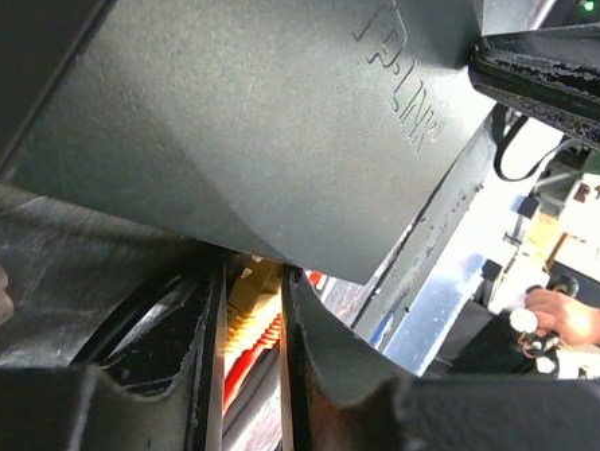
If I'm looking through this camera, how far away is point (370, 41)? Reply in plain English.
The distance between the lens and point (370, 41) is 96 mm.
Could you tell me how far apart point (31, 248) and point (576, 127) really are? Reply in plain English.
A string stretched from point (31, 248) to point (576, 127) would measure 121 mm.
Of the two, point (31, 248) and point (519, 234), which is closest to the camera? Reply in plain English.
Between point (31, 248) and point (519, 234), the one closer to the camera is point (31, 248).
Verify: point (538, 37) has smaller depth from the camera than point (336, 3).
no
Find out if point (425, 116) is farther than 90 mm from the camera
yes
